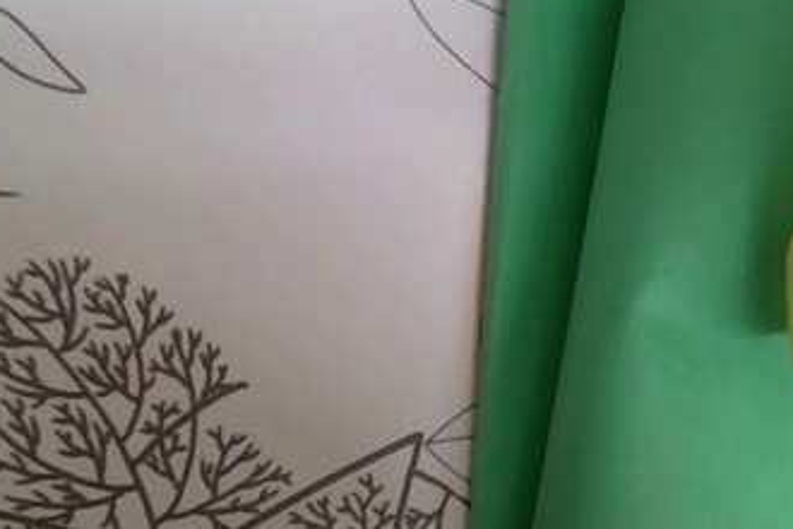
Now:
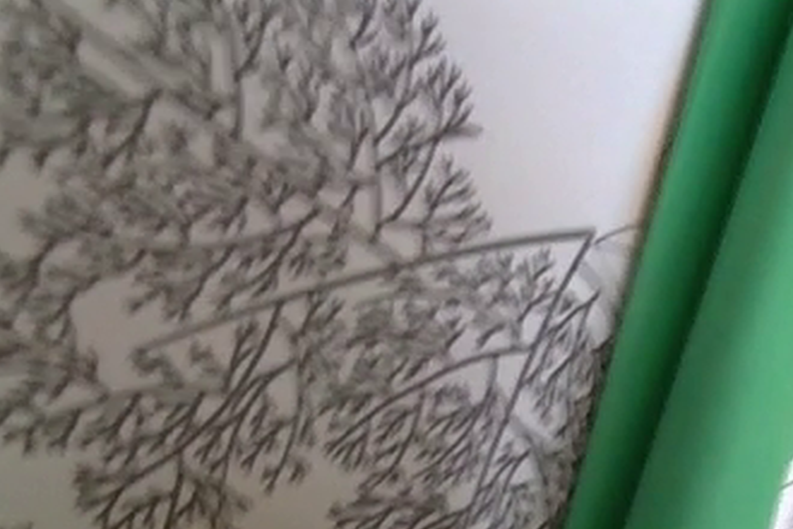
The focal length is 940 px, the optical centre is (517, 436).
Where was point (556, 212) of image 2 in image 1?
[368, 431]
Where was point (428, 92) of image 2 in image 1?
[169, 370]
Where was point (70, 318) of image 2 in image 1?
out of view
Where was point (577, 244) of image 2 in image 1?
[405, 454]
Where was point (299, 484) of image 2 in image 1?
out of view
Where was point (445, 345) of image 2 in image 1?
out of view
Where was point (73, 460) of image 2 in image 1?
out of view
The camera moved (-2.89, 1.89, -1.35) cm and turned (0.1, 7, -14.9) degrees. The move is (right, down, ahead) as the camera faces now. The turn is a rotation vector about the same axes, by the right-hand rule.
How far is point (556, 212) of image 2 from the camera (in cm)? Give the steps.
Match in image 1: (368, 431)
Lens distortion: small
Without the rotation = (368, 431) rotated by (-0.1, -7, 14.9) degrees = (255, 378)
Disparity in x = 255 − 556 = -301 px
Pixels from centre = 255 − 517 = -262 px
Depth = (focal length × move right − pixels from centre × move ahead) / disparity = (940 × (-2.89) − (-262) × (-1.35)) / (-301) = (-2716.6 − 353.7) / (-301) = -3070.3 / (-301) = 10.2 cm
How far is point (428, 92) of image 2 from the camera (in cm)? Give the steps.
Match in image 1: (169, 370)
Lens distortion: small
Without the rotation = (169, 370) rotated by (-0.1, -7, 14.9) degrees = (64, 261)
Disparity in x = 64 − 428 = -364 px
Pixels from centre = 64 − 517 = -453 px
Depth = (focal length × move right − pixels from centre × move ahead) / disparity = (940 × (-2.89) − (-453) × (-1.35)) / (-364) = (-2716.6 − 611.55) / (-364) = -3328.15 / (-364) = 9.1 cm
